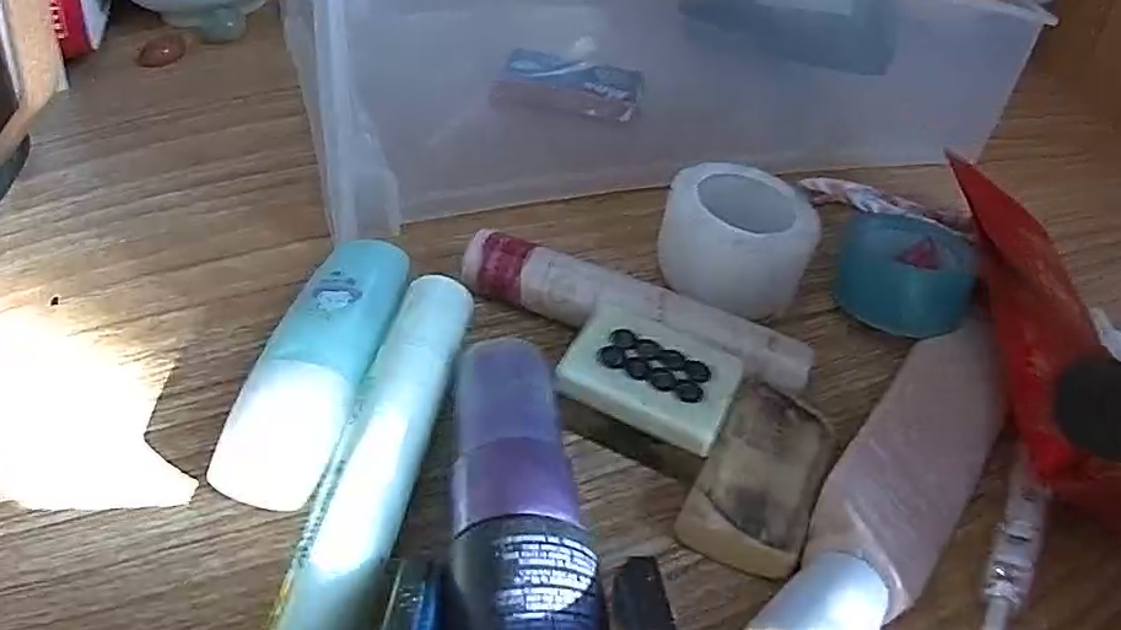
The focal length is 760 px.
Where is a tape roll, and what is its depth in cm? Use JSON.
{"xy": [761, 249], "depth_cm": 16.8}
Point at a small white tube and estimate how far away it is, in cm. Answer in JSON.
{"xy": [338, 560], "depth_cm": 11.8}
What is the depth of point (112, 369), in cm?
15.8
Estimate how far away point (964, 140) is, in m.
0.25
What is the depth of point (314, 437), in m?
0.14
